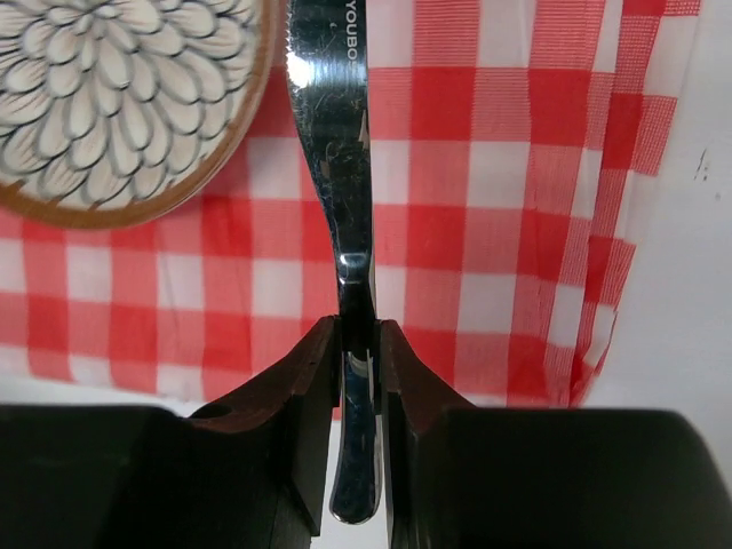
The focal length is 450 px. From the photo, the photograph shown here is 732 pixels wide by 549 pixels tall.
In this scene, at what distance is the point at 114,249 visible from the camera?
25.0cm

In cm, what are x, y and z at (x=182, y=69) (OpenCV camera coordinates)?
(-9.4, -9.8, 21.6)

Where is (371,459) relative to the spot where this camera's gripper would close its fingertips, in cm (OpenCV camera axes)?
(0.4, 4.6, 0.5)

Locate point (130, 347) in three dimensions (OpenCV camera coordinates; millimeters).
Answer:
(-141, 44, 256)

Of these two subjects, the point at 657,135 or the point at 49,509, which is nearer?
the point at 49,509

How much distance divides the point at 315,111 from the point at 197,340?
17.7cm

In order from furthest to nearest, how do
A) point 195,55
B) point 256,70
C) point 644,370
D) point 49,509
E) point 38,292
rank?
point 38,292 > point 644,370 > point 195,55 > point 256,70 > point 49,509

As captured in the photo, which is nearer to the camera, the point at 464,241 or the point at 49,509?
the point at 49,509

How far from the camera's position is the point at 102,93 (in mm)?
225

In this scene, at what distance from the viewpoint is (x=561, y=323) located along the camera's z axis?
224 mm

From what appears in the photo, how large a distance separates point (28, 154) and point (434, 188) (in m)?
0.21

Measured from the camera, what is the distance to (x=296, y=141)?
0.735 feet

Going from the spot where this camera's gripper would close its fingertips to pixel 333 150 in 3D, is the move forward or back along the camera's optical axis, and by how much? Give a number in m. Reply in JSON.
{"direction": "back", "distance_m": 0.025}

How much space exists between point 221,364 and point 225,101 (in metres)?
0.14

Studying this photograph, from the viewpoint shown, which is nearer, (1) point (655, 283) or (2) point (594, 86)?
(2) point (594, 86)

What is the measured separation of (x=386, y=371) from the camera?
9.9 cm

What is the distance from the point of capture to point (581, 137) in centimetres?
20.5

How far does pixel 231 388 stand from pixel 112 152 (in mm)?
140

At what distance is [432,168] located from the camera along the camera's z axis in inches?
8.68

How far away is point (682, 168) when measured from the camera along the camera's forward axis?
20.8cm

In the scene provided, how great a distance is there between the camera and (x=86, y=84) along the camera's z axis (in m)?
0.23

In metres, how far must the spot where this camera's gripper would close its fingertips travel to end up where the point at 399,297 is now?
0.09

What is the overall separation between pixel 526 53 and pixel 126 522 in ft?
0.72

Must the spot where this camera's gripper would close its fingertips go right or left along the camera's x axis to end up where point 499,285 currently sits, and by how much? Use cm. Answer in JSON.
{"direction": "right", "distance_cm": 6.8}

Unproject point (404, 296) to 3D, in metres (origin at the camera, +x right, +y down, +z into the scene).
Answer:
(0.015, 0.013, 0.237)

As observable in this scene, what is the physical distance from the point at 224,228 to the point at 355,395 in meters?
0.14

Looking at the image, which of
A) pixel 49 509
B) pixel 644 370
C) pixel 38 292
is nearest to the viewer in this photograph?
pixel 49 509
